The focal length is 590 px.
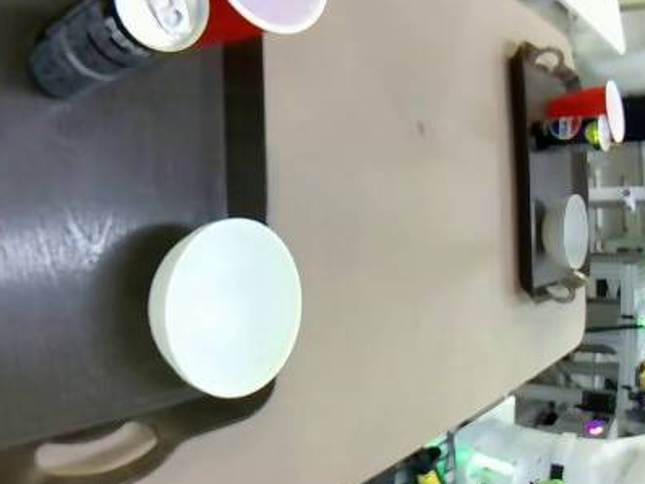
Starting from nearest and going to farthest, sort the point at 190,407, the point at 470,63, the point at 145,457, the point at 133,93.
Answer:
the point at 145,457
the point at 133,93
the point at 190,407
the point at 470,63

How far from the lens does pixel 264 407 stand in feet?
1.49

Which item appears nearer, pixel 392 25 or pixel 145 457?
pixel 145 457

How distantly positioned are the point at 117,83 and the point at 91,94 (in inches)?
0.84

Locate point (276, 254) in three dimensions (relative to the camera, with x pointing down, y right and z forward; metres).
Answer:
(0.008, -0.031, 0.391)

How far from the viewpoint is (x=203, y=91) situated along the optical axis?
0.41m

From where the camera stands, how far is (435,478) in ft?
2.76

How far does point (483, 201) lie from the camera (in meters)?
0.73

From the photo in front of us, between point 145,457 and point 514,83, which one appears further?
point 514,83

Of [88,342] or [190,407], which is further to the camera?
[190,407]

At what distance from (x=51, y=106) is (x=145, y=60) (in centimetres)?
9.0

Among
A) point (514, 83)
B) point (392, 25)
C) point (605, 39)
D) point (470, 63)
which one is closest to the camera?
point (392, 25)

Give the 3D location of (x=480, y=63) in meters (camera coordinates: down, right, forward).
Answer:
(-0.237, 0.205, 0.733)

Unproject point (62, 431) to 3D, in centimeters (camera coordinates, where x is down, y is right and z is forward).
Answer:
(11.3, -16.0, 32.3)

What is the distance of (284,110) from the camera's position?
0.47 metres

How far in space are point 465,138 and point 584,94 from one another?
0.28 metres

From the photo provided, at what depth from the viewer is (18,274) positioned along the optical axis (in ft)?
1.01

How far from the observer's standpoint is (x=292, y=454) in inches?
18.74

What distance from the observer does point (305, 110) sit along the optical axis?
1.612 ft

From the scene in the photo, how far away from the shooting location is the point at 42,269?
0.32 m

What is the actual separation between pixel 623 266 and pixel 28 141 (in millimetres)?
2268

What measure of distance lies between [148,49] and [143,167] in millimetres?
130

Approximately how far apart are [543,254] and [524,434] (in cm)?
34.4
